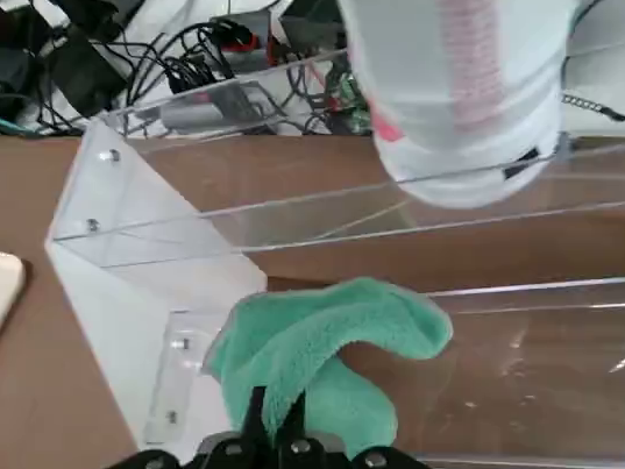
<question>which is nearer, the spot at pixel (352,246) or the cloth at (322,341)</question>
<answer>The cloth at (322,341).</answer>
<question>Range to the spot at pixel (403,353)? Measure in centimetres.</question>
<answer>16.1 centimetres.</answer>
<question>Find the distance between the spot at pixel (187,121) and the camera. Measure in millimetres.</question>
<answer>555 millimetres.</answer>
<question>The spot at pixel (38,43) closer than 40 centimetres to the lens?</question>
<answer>Nope.</answer>
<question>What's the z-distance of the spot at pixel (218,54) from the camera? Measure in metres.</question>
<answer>0.537 metres.</answer>
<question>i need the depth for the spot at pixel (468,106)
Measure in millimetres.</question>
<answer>123 millimetres.</answer>
